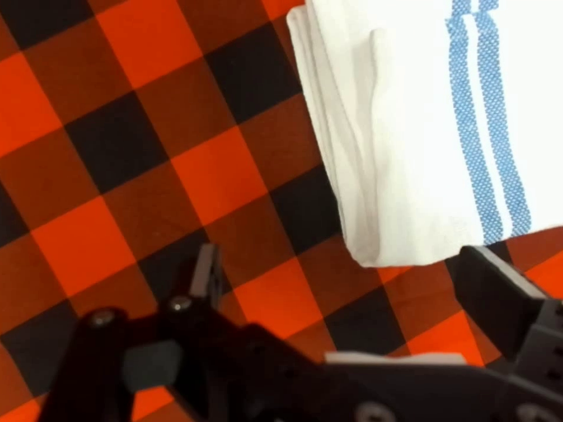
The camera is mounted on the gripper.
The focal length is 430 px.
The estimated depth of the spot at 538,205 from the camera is 224 mm.
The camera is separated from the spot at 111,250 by 225 mm.
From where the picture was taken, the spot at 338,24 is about 199 mm away.
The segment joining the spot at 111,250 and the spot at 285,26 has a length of 151 mm.
